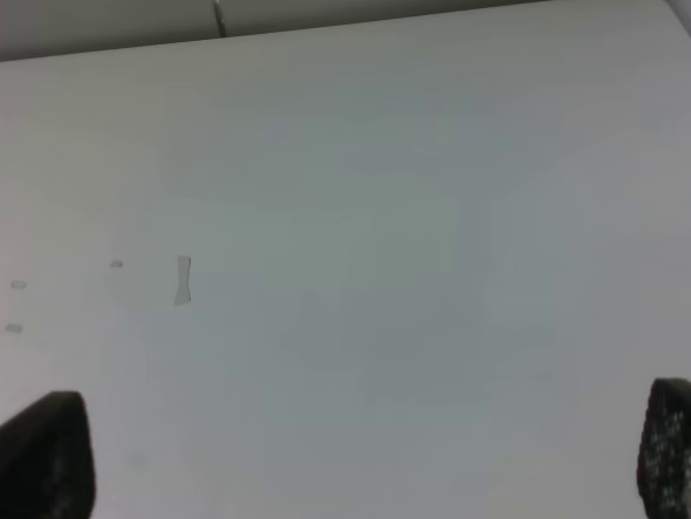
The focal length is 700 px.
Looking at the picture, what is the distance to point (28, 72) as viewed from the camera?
60.9cm

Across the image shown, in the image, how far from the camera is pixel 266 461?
35.7 cm

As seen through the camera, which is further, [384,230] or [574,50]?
[574,50]

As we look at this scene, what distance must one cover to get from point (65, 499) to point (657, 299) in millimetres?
364

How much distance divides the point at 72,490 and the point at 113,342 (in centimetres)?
31.8

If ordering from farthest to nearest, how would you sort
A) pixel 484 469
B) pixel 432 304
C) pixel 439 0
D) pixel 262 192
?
1. pixel 439 0
2. pixel 262 192
3. pixel 432 304
4. pixel 484 469

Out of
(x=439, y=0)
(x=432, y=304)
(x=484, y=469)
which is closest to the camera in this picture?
(x=484, y=469)

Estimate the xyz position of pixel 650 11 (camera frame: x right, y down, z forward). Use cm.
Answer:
(24.9, -20.3, 58.5)

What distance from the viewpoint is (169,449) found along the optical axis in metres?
0.366

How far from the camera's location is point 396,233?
1.477ft

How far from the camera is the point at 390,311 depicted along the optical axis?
1.349ft

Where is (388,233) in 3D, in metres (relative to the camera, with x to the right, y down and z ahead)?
(0.027, -0.016, 0.451)

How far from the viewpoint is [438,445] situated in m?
0.355

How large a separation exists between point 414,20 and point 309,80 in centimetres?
11.4

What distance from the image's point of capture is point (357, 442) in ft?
1.180

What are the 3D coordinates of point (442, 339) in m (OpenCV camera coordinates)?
(0.054, 0.045, 0.395)

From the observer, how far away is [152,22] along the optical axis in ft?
2.001

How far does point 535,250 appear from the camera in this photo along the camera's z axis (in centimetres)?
43.1

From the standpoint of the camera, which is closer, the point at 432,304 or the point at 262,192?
the point at 432,304

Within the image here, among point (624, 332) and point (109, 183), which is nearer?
point (624, 332)

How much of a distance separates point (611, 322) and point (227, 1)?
40.8cm

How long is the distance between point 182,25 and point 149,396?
35.9 centimetres

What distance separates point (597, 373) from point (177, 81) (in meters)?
0.398
